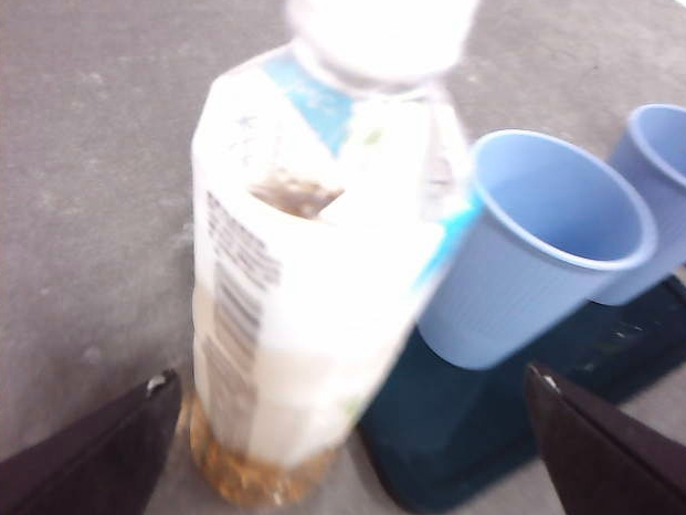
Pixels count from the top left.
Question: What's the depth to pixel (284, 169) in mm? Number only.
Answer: 93

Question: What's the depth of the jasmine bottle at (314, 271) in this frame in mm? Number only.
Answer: 96

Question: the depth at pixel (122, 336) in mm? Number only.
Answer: 251

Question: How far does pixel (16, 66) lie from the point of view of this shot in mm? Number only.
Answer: 360

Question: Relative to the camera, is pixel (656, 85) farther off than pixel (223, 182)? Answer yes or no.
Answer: Yes

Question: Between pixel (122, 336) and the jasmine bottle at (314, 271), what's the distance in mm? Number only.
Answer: 190

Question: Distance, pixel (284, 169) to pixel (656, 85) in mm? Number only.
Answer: 654

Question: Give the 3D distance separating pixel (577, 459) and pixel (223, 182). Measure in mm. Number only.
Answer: 85

